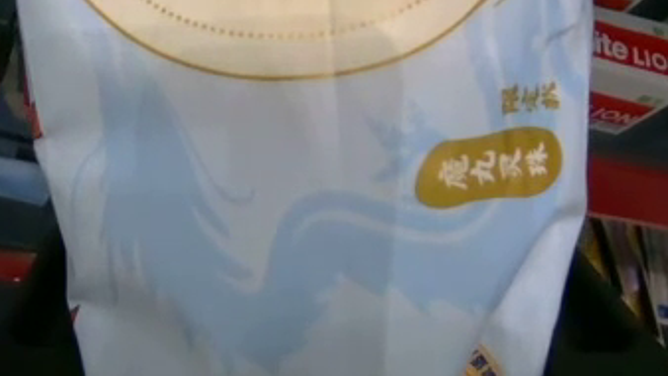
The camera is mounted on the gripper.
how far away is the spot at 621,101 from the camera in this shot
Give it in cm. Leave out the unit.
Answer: 37.8
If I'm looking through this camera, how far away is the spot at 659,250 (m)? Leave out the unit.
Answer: 0.946
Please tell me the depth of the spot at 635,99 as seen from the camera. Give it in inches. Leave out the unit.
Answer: 14.8
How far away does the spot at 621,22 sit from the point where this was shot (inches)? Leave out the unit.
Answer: 14.4
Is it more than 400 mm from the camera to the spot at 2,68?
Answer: no
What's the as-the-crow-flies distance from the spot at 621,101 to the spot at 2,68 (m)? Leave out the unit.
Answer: 0.330
